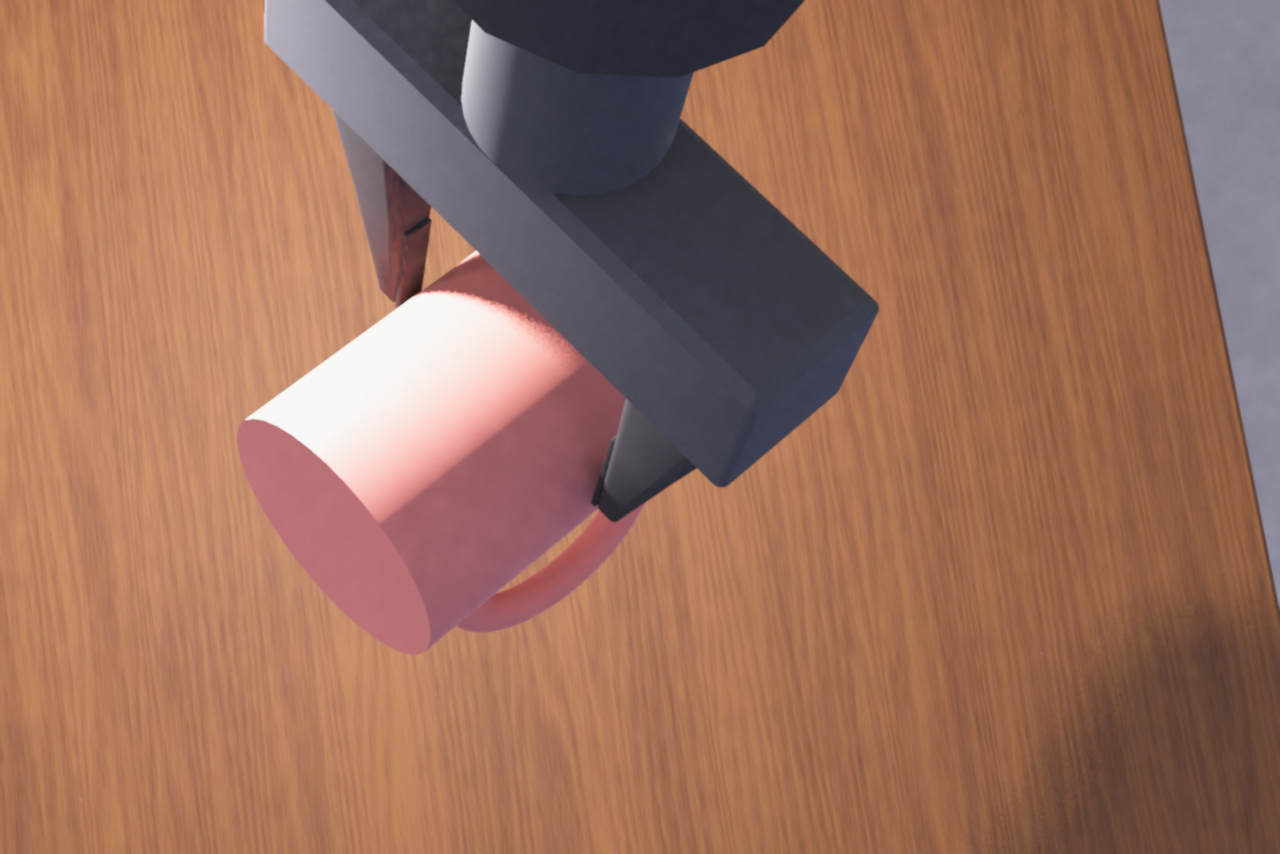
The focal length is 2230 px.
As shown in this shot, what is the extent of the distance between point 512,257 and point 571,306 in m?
0.018

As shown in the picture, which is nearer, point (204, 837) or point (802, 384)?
point (802, 384)

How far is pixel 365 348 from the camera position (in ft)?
1.754

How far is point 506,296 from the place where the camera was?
53.8 centimetres

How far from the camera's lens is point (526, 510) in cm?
52.9

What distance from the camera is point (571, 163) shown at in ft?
1.403

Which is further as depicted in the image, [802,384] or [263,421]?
[263,421]

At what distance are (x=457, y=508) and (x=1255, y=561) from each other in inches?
16.15

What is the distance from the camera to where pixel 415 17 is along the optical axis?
0.454 m

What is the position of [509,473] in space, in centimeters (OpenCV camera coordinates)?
(-3.1, 1.1, 52.3)

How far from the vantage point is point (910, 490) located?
2.714 ft

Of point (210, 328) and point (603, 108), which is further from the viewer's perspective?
point (210, 328)

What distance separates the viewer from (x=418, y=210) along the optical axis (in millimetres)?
530

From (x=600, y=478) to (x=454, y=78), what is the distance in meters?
0.122

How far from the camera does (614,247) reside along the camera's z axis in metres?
0.437

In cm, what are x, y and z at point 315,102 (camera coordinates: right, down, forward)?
(-12.4, -12.4, 85.0)

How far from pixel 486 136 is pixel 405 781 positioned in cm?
42.2
